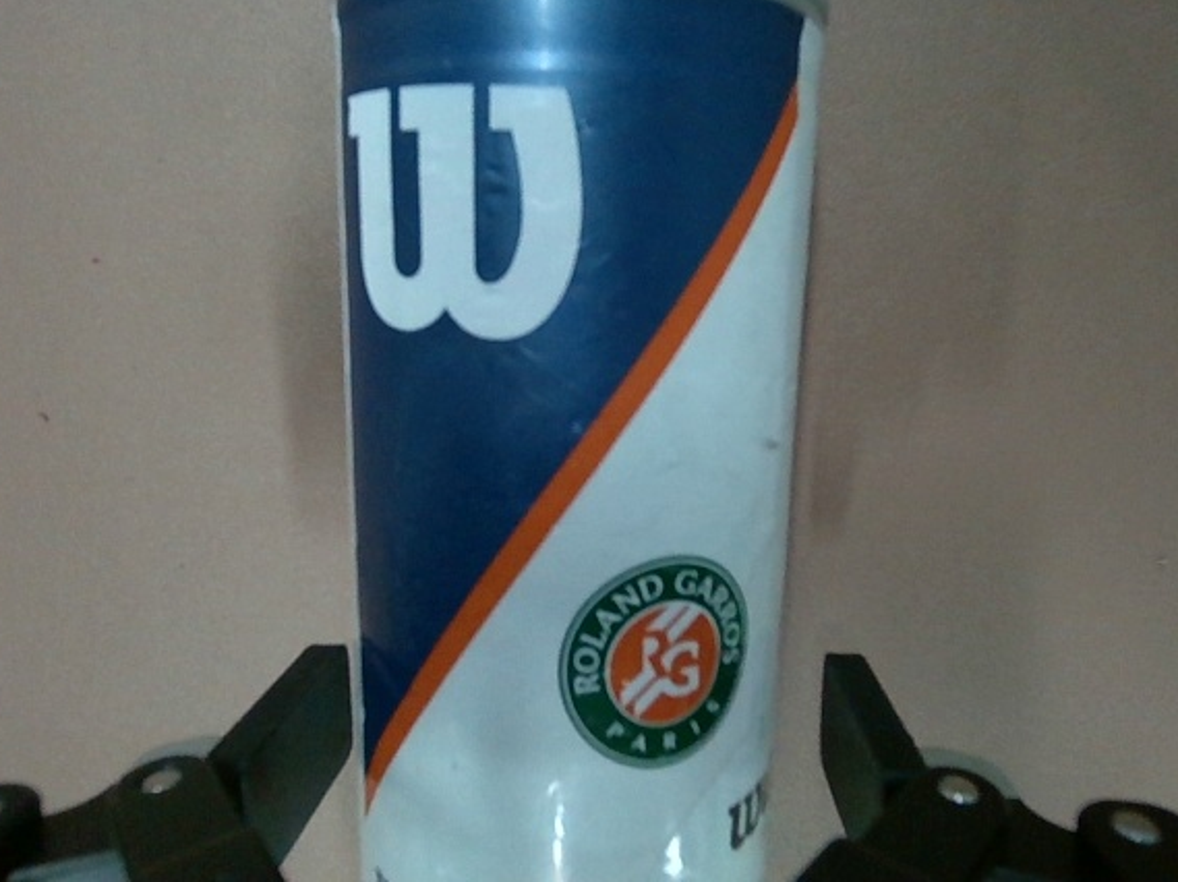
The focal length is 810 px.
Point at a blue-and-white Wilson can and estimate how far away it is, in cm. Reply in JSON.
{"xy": [578, 90], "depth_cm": 9.2}
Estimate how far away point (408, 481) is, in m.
0.107
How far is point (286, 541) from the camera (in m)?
0.179
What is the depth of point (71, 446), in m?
0.176
